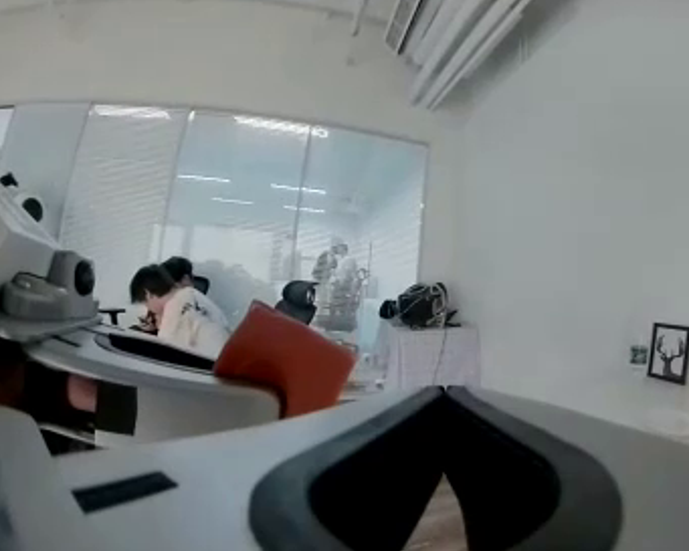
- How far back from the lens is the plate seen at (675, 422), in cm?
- 42.0 cm.
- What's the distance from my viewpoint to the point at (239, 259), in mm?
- 2798 mm.
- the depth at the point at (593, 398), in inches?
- 26.5 in.
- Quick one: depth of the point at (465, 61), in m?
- 1.957 m.
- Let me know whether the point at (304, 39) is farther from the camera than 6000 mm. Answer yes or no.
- No.
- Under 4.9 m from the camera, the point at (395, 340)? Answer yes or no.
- Yes.
